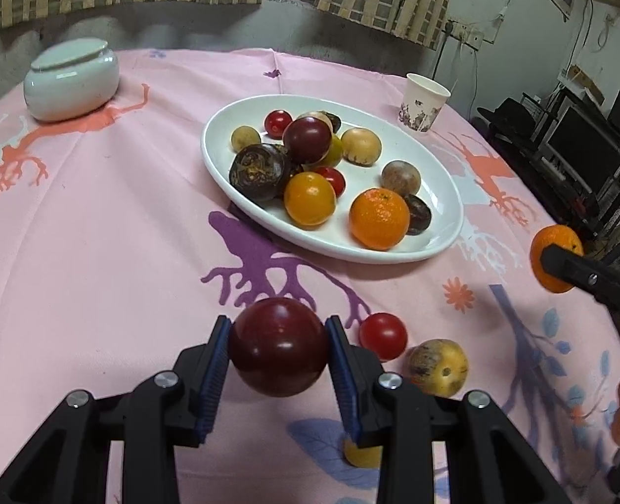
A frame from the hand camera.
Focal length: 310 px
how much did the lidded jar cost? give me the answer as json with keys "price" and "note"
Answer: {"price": null, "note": "can't tell the price from the photo"}
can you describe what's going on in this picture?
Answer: a black two-fingered gripper is holding a round, dark red fruit over a table with a pink patterned tablecloth. a white plate of mixed fruit sits behind it, along with a lidded jar and a cup. on the right, another dark tool holds an orange fruit, and there's a dark screen in the background.
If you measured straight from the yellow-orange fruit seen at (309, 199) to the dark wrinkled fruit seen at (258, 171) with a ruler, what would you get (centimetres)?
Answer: 4.0
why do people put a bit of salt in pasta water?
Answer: it seasons the pasta while it cooks.
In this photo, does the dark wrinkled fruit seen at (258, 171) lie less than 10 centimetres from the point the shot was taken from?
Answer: no
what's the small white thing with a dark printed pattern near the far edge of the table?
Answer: a paper cup
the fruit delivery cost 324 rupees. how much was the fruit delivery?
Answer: 324 rupees
